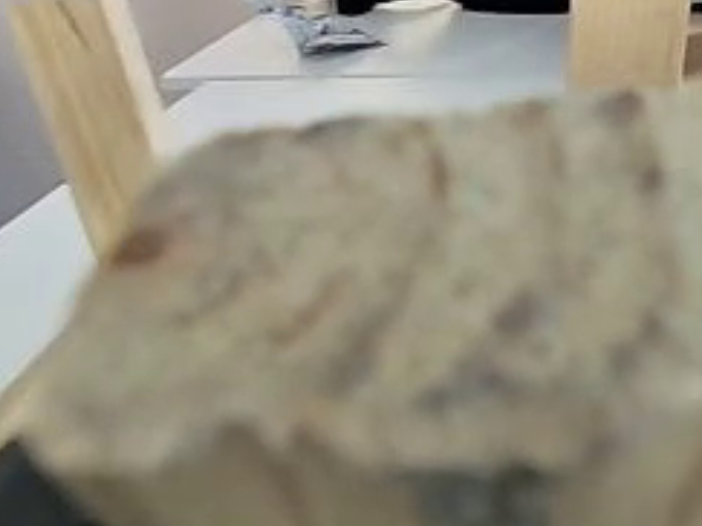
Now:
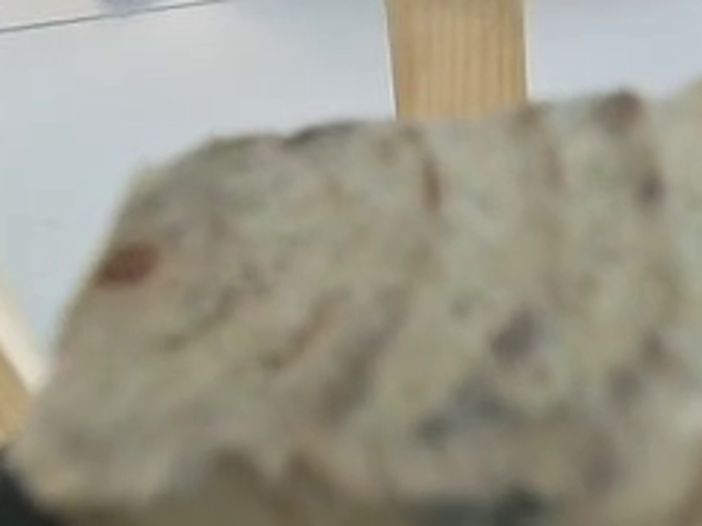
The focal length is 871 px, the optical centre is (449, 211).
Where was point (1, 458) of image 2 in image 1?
on the gripper
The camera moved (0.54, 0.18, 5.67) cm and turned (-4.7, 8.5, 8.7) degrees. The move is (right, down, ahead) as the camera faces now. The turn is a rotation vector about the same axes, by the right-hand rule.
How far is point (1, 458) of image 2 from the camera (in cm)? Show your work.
Match in image 1: it moves with the camera, so can't triangulate
Depth: about 6.2 cm
